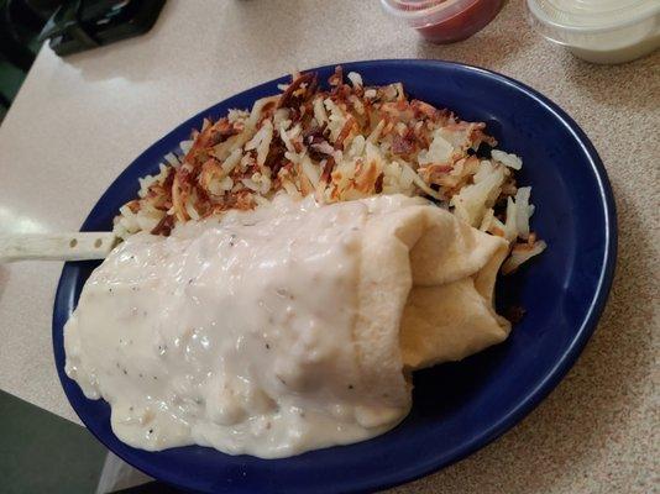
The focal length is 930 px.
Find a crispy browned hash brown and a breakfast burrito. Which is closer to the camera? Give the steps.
Crispy browned hash brown: at (338, 159), depth ≈ 50.6 cm
Breakfast burrito: at (283, 321), depth ≈ 42.0 cm
Depths: 42.0 < 50.6
Closer to the camera: breakfast burrito
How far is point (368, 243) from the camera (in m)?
0.410
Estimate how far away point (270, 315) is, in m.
0.423
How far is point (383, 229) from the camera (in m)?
0.410
